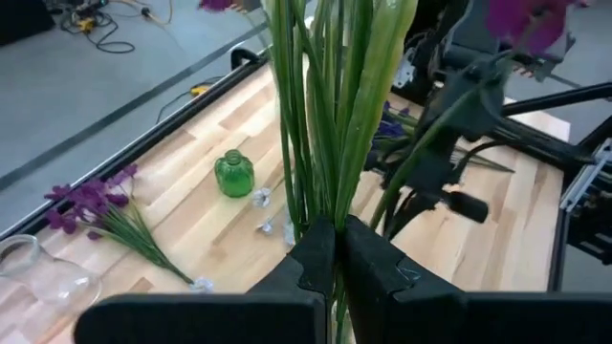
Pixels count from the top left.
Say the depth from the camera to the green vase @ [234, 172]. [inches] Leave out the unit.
20.4
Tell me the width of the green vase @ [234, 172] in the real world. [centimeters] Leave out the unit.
6.2
